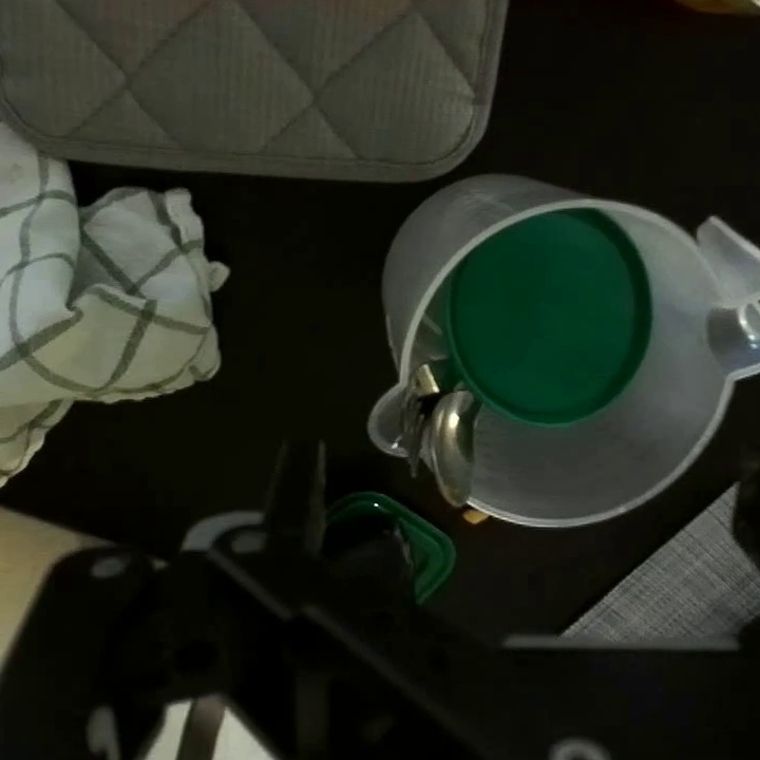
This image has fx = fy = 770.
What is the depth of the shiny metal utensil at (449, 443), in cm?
28.8
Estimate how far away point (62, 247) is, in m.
0.30
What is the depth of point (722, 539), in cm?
49.9
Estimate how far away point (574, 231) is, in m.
0.29
